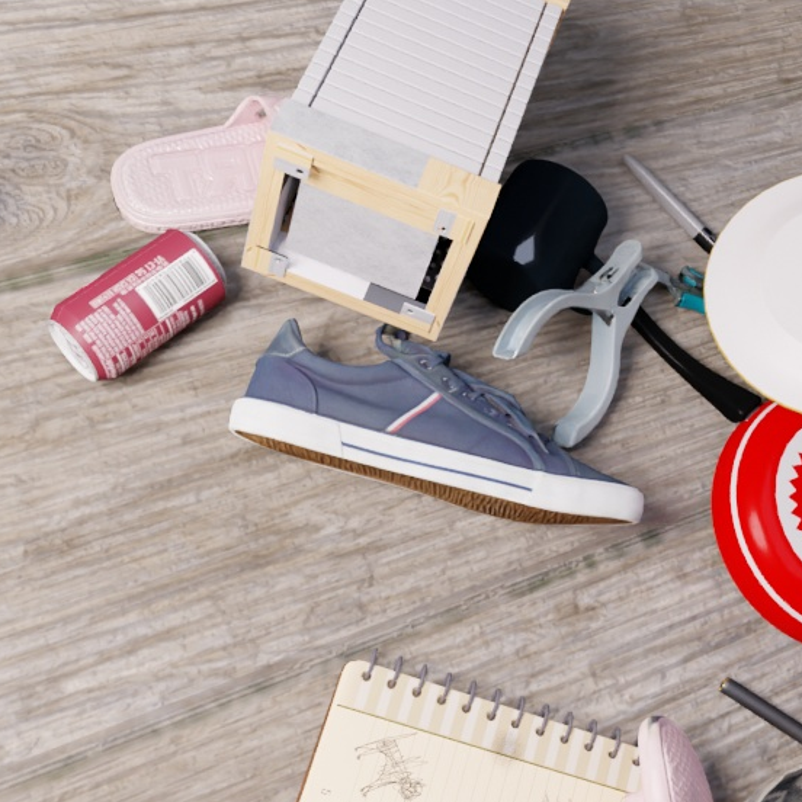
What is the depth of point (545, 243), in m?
0.994
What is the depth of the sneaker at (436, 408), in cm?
94.7
